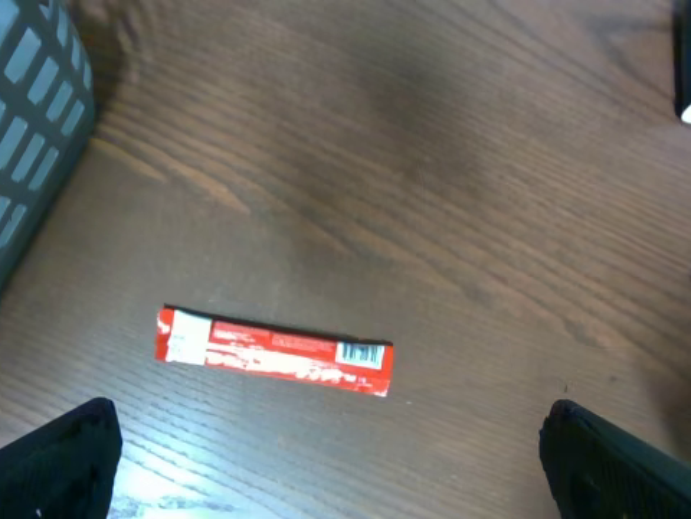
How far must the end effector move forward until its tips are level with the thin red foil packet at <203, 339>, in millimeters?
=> Approx. 186 millimeters
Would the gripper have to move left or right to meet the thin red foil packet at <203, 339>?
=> Left
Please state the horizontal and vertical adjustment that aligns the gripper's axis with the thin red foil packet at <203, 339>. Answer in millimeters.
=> Left 82 millimeters, then down 112 millimeters
